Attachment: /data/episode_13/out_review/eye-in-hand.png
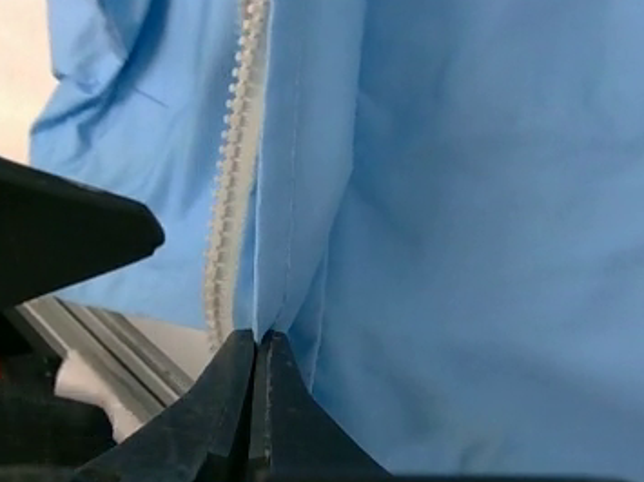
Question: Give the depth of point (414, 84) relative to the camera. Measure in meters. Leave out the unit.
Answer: 0.238

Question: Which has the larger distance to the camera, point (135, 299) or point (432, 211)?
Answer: point (135, 299)

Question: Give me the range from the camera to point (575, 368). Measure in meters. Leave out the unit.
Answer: 0.216

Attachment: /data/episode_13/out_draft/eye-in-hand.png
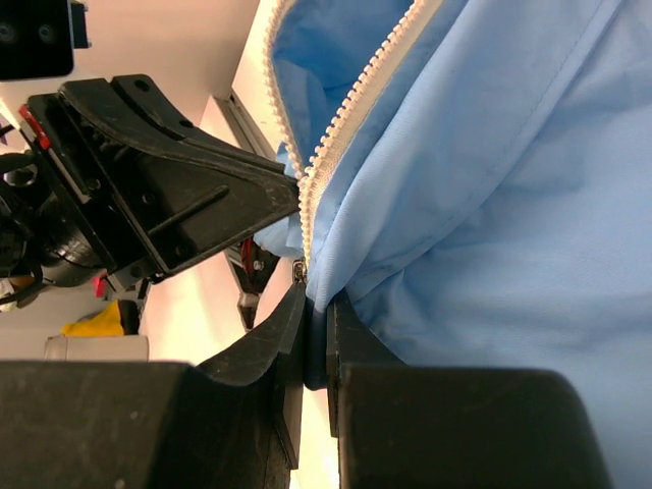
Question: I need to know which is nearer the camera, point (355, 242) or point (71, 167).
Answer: point (355, 242)

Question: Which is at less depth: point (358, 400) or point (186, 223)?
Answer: point (358, 400)

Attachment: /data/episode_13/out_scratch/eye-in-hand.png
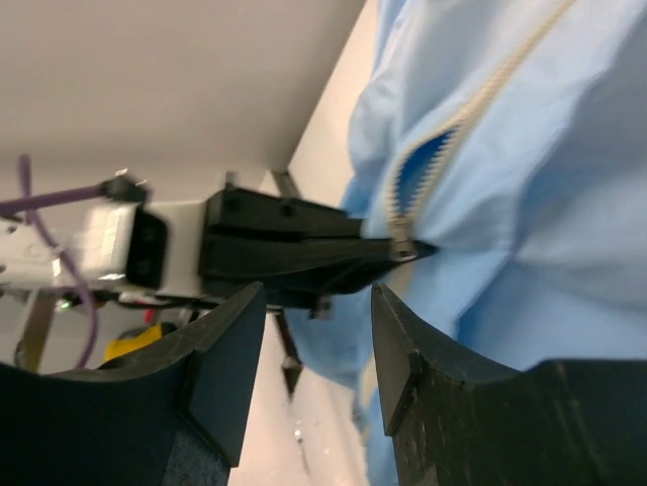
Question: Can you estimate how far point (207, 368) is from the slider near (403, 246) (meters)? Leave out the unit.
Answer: 0.149

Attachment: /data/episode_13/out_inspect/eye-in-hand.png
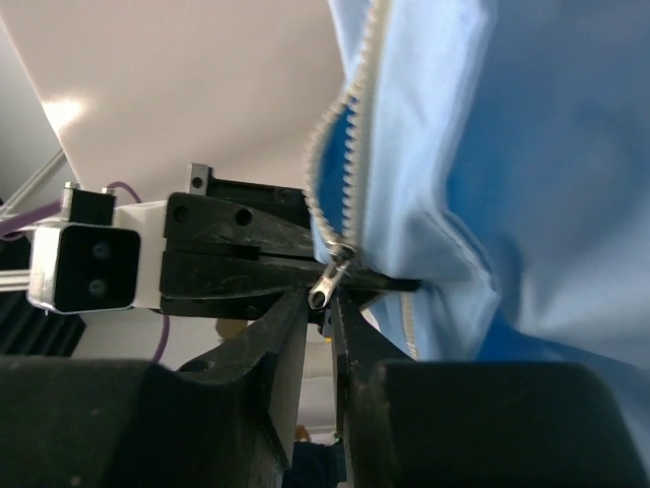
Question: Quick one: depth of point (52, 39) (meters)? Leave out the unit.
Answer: 0.579

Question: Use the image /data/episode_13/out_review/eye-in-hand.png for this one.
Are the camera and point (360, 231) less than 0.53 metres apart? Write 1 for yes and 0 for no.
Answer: 1

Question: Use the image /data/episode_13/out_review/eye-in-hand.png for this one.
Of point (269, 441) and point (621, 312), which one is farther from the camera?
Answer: point (621, 312)

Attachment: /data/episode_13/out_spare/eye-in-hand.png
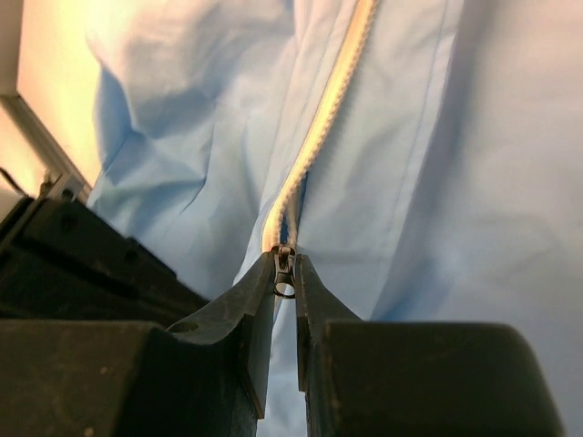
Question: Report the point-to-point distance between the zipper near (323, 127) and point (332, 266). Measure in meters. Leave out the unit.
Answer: 0.068

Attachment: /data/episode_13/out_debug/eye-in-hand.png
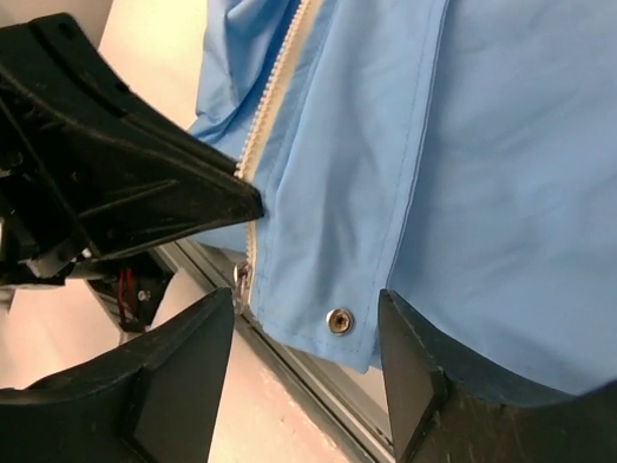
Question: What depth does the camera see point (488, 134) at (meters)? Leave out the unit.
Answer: 0.266

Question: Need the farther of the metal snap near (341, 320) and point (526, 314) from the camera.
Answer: point (526, 314)

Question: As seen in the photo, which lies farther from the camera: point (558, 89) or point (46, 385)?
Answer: point (558, 89)

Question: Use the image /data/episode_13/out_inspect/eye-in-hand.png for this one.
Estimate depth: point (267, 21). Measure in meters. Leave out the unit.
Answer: 0.571

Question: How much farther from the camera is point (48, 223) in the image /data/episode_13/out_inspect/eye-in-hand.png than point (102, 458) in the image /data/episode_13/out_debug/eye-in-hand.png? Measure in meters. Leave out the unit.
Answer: 0.128

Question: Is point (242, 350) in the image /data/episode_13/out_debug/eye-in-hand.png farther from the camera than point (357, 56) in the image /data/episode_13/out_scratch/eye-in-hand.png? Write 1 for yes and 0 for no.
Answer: 0

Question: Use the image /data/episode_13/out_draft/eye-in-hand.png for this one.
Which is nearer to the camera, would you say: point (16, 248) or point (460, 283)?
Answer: point (460, 283)

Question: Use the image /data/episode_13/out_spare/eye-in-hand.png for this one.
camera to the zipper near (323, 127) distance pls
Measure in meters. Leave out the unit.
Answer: 0.161

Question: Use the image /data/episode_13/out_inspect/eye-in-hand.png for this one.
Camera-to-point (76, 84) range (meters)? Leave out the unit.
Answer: 0.617

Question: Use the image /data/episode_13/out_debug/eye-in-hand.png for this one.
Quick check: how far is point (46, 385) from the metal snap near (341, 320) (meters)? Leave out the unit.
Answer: 0.129

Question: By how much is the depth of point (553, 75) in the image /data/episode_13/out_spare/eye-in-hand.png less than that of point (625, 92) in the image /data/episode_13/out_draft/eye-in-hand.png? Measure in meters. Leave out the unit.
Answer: 0.027

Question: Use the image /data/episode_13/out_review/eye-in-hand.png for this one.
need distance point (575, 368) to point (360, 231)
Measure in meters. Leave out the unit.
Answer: 0.083

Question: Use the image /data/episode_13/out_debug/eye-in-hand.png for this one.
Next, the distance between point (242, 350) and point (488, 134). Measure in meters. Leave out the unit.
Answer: 0.260

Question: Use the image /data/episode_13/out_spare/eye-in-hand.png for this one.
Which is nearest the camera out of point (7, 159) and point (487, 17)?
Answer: point (487, 17)

